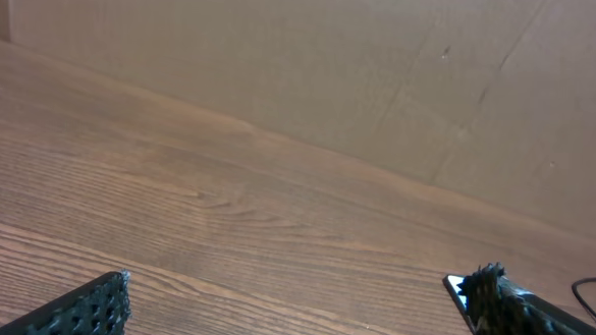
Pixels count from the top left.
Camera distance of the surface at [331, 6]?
532mm

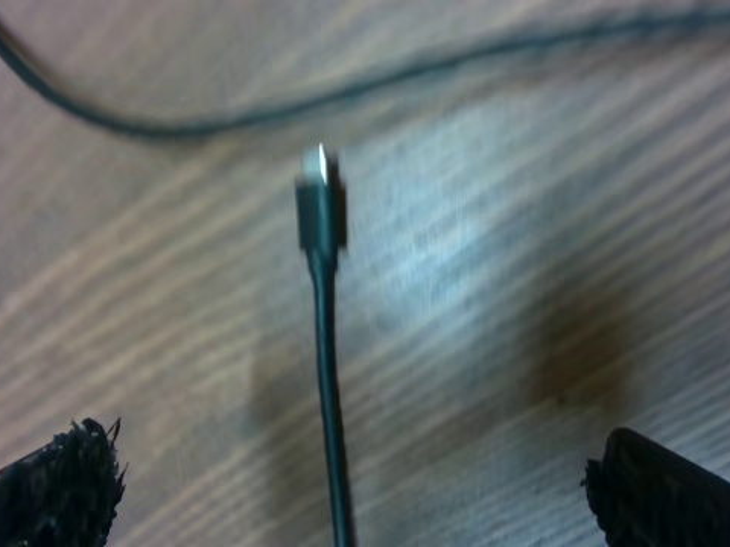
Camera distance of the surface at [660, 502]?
78mm

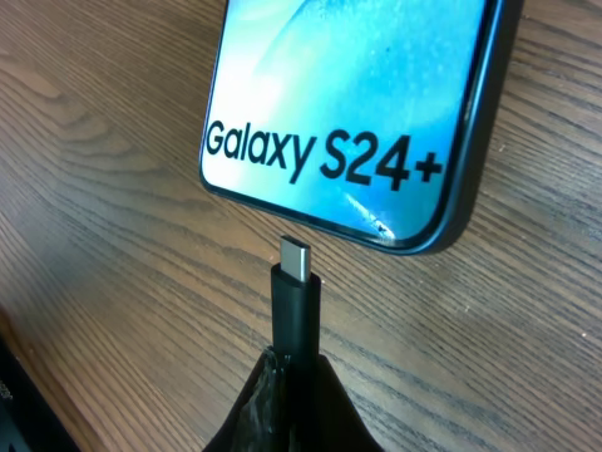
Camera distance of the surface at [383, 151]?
67mm

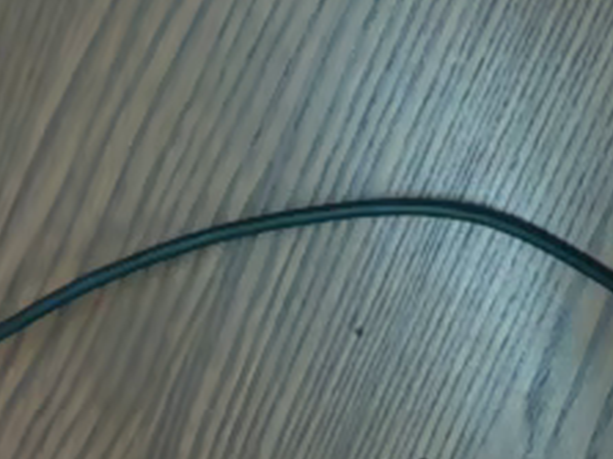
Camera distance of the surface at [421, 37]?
245mm

